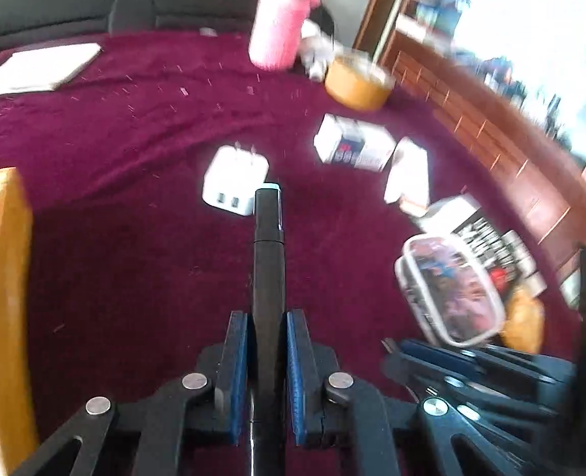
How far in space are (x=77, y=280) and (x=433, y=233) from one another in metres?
0.263

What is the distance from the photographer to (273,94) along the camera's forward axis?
0.391 m

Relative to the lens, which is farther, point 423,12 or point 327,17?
point 327,17

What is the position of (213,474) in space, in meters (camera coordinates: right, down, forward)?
(-0.037, 0.119, 0.120)

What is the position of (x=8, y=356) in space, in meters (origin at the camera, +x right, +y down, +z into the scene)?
(-0.136, 0.059, 0.097)

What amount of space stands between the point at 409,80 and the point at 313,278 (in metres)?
1.289

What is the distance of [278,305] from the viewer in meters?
0.115

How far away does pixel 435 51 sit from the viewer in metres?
0.994

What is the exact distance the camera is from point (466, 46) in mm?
996

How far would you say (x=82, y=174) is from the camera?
21.6 cm

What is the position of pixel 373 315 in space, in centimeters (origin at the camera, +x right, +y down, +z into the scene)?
(5.8, 5.4, 21.3)

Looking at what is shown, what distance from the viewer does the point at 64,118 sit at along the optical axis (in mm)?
254

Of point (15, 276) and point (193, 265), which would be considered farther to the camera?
point (193, 265)

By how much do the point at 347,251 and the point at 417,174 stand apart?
0.155 meters

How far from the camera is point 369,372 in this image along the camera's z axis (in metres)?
0.184

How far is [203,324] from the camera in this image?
17.4 centimetres

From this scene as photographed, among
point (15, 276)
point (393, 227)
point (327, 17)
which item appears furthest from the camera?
point (327, 17)

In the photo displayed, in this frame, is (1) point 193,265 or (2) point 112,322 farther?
(1) point 193,265

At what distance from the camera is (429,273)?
0.213m

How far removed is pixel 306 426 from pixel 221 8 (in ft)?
4.976

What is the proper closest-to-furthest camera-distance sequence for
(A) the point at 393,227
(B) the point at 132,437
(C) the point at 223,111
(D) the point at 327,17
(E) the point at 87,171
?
(B) the point at 132,437 → (E) the point at 87,171 → (A) the point at 393,227 → (C) the point at 223,111 → (D) the point at 327,17

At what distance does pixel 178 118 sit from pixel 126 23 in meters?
1.128

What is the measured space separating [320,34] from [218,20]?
3.089 ft
